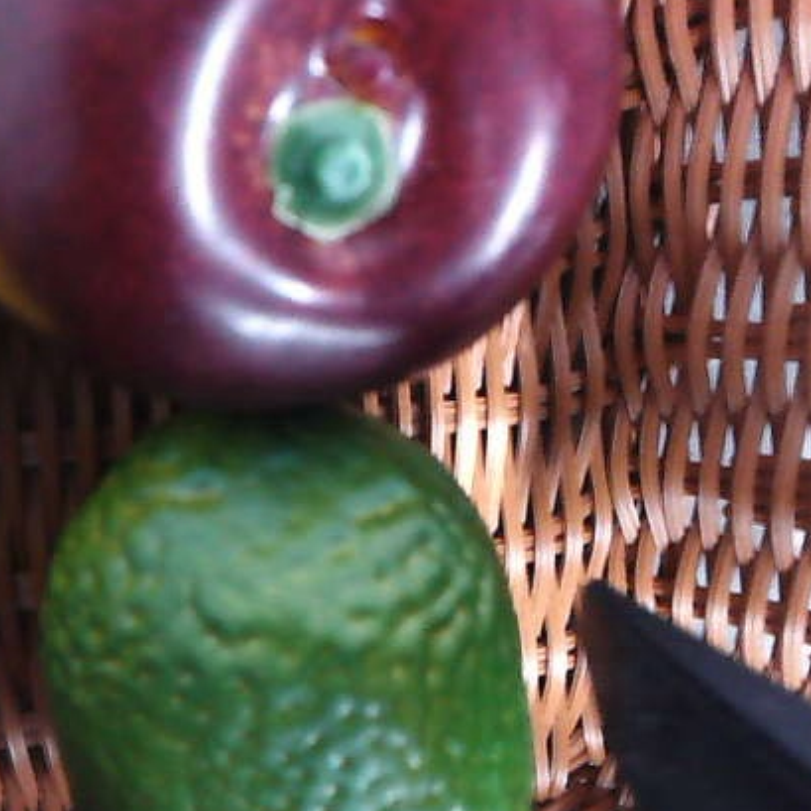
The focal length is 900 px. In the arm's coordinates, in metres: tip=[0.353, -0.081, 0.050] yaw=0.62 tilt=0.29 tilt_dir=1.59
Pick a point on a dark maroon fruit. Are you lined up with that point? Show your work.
Dark maroon fruit: pixel (280, 137)
Where the gripper would land: (281, 609)
Offset right in the picture ≈ -0.007 m
Offset up in the picture ≈ 0.056 m
Picture right, in the arm's axes = (cos(yaw), sin(yaw)) = (cos(0.62), sin(0.62)) = (0.814, 0.581)
Picture up, in the arm's axes = (-sin(yaw), cos(yaw)) = (-0.581, 0.814)
Move = offset right · picture right + offset up · picture up = -0.007 · (0.814, 0.581) + 0.056 · (-0.581, 0.814) = (-0.038, 0.042) m
New position = tip + move = (0.353, -0.081) + (-0.038, 0.042) = (0.315, -0.039) m
Length of the move = √((-0.038)² + 0.042²) = 0.057 m
Lined up (within 0.02 m)? 0.057 ≥ 0.02, so no
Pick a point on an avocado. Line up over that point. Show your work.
Avocado: pixel (292, 651)
Where the gripper would land: (281, 609)
Offset right in the picture ≈ -0.005 m
Offset up in the picture ≈ 0.008 m (measured parallel to the ground, though from here the point appears below the landing spot)
Picture right, in the arm's axes = (cos(yaw), sin(yaw)) = (cos(0.62), sin(0.62)) = (0.814, 0.581)
Picture up, in the arm's axes = (-sin(yaw), cos(yaw)) = (-0.581, 0.814)
Move = offset right · picture right + offset up · picture up = -0.005 · (0.814, 0.581) + 0.008 · (-0.581, 0.814) = (-0.009, 0.004) m
New position = tip + move = (0.353, -0.081) + (-0.009, 0.004) = (0.344, -0.077) m
Length of the move = √((-0.009)² + 0.004²) = 0.010 m
Lined up before moving (within 0.02 m)? 0.010 < 0.02, so yes
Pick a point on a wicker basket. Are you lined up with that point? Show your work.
Wicker basket: pixel (736, 314)
Where the gripper would land: (281, 609)
Offset right in the picture ≈ 0.068 m
Offset up in the picture ≈ 0.040 m
Picture right, in the arm's axes = (cos(yaw), sin(yaw)) = (cos(0.62), sin(0.62)) = (0.814, 0.581)
Picture up, in the arm's axes = (-sin(yaw), cos(yaw)) = (-0.581, 0.814)
Move = offset right · picture right + offset up · picture up = 0.068 · (0.814, 0.581) + 0.040 · (-0.581, 0.814) = (0.032, 0.072) m
New position = tip + move = (0.353, -0.081) + (0.032, 0.072) = (0.385, -0.009) m
Length of the move = √(0.032² + 0.072²) = 0.079 m
Lined up (within 0.02 m)? 0.079 ≥ 0.02, so no
